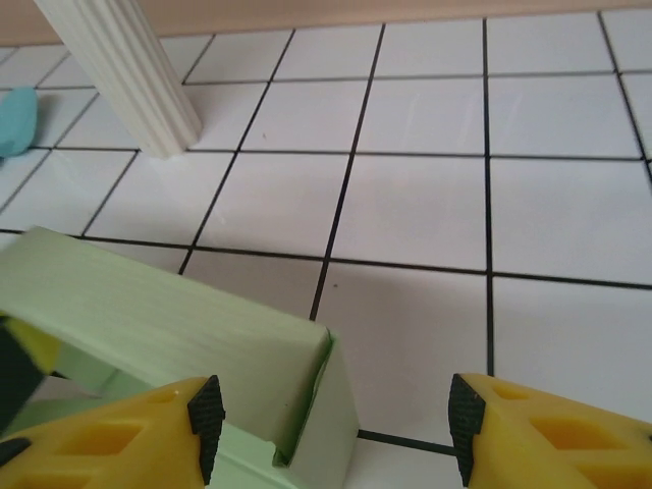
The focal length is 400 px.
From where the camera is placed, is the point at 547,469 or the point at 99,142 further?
the point at 99,142

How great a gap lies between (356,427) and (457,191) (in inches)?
6.71

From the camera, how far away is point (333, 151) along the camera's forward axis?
1.053 ft

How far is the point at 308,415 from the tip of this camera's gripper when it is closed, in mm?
27

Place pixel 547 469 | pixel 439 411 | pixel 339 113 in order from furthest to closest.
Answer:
pixel 339 113 > pixel 439 411 > pixel 547 469

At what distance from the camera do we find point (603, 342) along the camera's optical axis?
0.20 m

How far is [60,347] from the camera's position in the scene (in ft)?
0.58

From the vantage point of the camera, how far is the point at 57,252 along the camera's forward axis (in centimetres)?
16.2

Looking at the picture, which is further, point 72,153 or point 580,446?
point 72,153

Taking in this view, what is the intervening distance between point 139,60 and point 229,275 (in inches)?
6.61

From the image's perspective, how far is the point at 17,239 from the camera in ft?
0.56

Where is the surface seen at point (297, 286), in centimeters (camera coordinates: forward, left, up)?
(25.4, 1.7, -2.4)

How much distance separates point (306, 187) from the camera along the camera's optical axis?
11.92 inches

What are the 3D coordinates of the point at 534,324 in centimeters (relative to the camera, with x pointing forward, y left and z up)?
(21.6, -11.3, -4.1)

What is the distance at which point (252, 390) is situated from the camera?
0.375 feet

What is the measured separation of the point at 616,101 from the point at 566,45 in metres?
0.08

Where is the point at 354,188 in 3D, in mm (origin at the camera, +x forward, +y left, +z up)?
(294, -21, 44)

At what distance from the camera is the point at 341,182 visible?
0.30m

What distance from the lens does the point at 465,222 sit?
0.857 feet

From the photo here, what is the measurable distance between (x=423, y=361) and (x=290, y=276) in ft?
0.32

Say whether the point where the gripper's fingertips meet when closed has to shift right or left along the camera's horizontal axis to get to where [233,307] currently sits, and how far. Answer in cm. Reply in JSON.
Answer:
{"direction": "left", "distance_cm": 3.3}

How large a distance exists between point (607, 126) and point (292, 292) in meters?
0.26

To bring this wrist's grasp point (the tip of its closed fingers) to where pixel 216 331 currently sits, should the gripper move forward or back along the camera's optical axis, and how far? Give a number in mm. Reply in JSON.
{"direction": "forward", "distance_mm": 35}

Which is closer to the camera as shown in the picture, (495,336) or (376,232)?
(495,336)

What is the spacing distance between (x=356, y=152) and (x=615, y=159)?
180mm

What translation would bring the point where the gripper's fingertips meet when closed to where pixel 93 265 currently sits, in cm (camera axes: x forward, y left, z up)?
(6.1, 9.2, 2.8)

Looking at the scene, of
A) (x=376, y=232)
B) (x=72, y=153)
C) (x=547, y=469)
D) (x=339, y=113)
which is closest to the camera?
(x=547, y=469)
